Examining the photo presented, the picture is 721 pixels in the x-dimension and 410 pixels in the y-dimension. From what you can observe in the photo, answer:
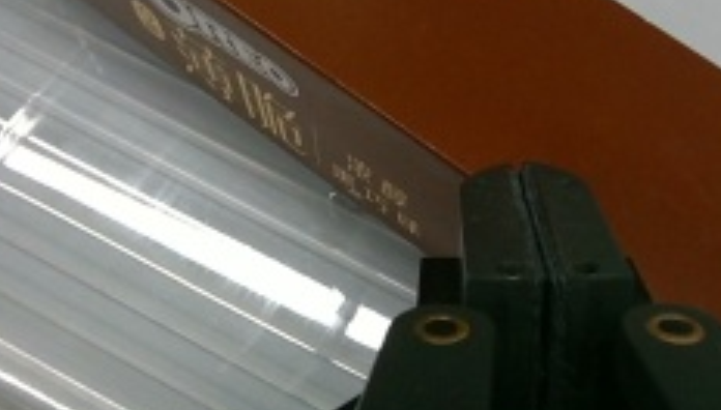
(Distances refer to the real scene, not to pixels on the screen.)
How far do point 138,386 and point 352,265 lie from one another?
5.2 cm

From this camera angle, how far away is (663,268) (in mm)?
84

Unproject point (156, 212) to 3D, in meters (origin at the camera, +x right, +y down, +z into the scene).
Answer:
(-0.047, 0.002, 0.169)

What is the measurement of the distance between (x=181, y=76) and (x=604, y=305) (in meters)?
0.136

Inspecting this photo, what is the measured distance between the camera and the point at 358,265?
0.533 feet

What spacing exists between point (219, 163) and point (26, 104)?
0.050 m

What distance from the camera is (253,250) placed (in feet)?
0.540

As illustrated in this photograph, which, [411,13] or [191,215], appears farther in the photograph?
[191,215]

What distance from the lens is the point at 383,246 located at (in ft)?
0.538

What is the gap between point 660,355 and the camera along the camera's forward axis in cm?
6.1

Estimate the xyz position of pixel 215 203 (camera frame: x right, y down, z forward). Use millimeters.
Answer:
(-34, -1, 169)

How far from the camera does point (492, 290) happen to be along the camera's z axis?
0.242 ft

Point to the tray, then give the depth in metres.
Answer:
(85,225), 0.169 metres

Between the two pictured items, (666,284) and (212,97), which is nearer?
(666,284)

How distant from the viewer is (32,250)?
0.167 meters

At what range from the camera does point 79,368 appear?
0.158 meters

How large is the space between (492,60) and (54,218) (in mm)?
118

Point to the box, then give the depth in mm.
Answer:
(396, 38), 98 mm
